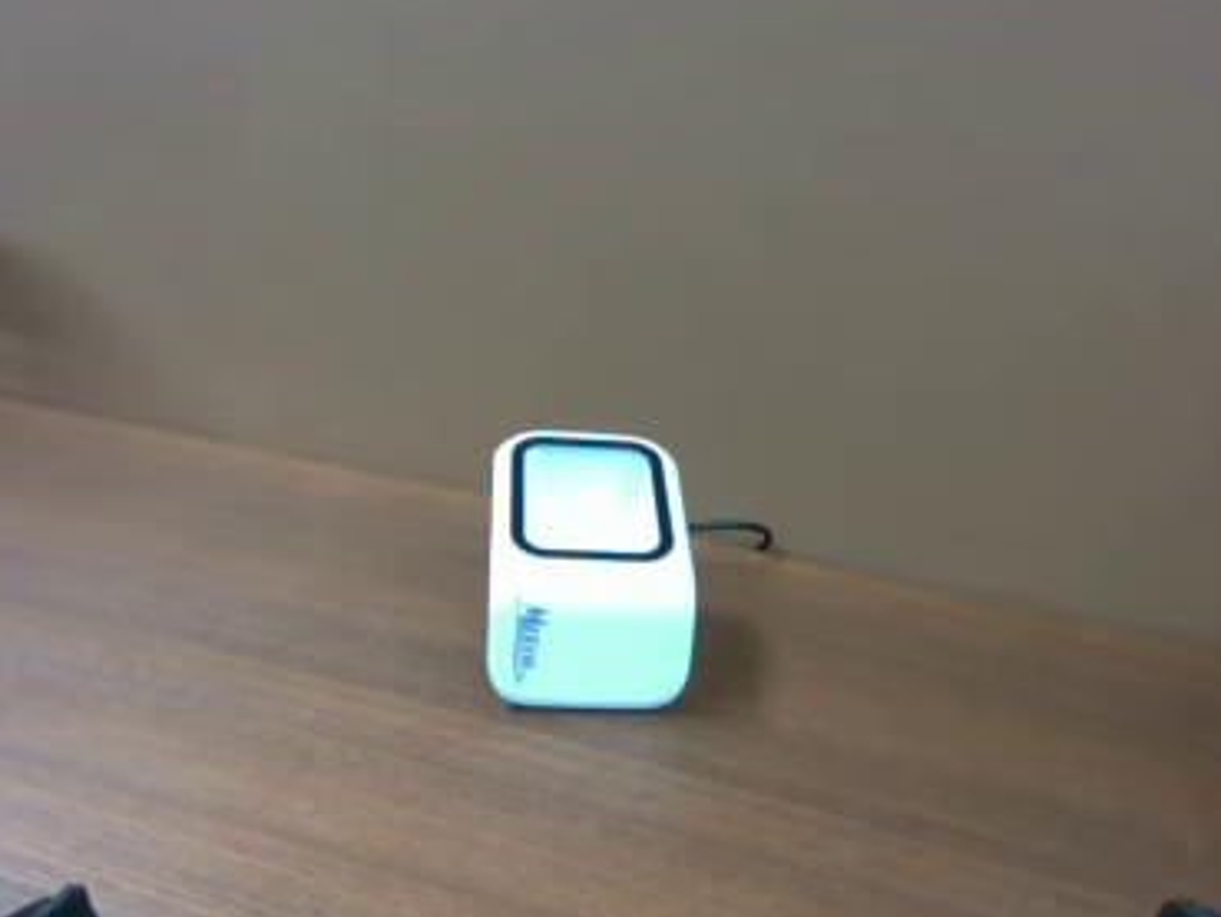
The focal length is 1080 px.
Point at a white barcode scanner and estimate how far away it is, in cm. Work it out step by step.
Pixel: (590, 633)
Endpoints: (490, 567), (691, 574)
Apparent span = √((691 - 490)² + (574 - 567)²) = 201 px
Real span ≈ 8.7 cm
Depth = focal length × real span / apparent span = 1080 × 8.7 / 201 = 46.7 cm
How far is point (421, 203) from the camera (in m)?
0.63
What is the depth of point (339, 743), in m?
0.43
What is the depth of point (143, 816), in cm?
38.5
